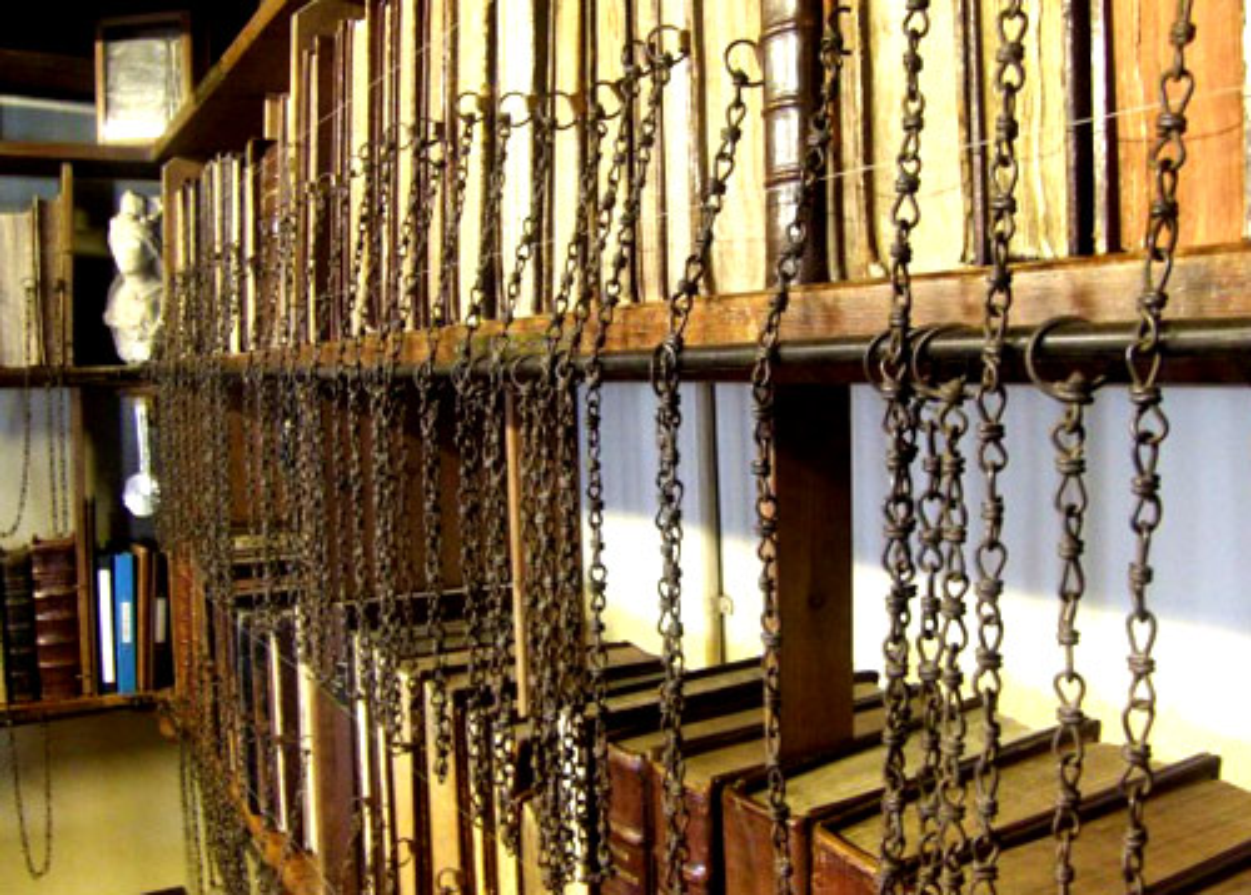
- What's the 3D distance the blue book @ (126,621) to the small white object on shelf @ (136,278)?
(1) 0.6 m (2) 0.3 m
- (1) 0.6 m
- Compared with the wooden beam @ (814,566), is the small white object on shelf @ (136,278) closer to the camera?
(1) No (2) Yes
- (1) No
- Please report the distance between the lens and the hanging chain @ (569,501).
(1) 1.4 m (2) 2.1 m (3) 3.2 m (4) 1.0 m
- (1) 1.4 m
- Determine whether the spot at pixel (1242,681) is positioned farther from the camera than the blue book @ (126,621).
(1) Yes (2) No
- (2) No
- What's the depth to the spot at pixel (844,133)?
(1) 0.2 m (2) 1.2 m (3) 0.4 m (4) 0.6 m
- (2) 1.2 m
- Along the viewing direction, how far away is the spot at pixel (886,83)?
(1) 1.1 m (2) 2.5 m
- (1) 1.1 m
- From where this photo was taken, how far away is the spot at pixel (779,116)?
(1) 1.8 m (2) 1.2 m
- (2) 1.2 m
- distance the hanging chain @ (569,501) and the spot at pixel (844,133)
(1) 0.1 m (2) 0.4 m (3) 0.2 m (4) 0.3 m
- (2) 0.4 m
